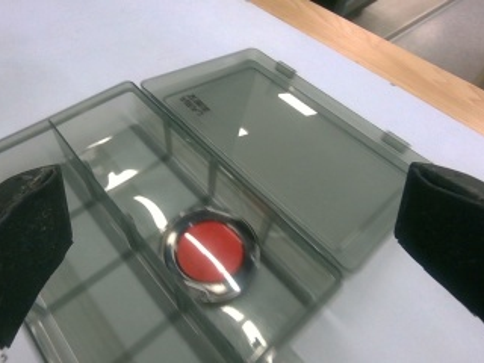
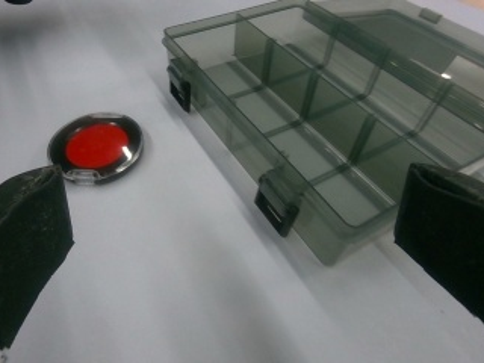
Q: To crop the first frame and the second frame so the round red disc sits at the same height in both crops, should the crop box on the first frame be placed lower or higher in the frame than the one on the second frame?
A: Lower.
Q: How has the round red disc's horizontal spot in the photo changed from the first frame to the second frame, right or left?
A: Left.
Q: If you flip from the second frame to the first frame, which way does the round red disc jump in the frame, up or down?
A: Down.
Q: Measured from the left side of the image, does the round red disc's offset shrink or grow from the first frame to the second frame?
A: Shrink.
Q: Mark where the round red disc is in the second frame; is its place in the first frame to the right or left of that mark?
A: Right.
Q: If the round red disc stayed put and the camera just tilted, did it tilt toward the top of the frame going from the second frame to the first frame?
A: Yes.
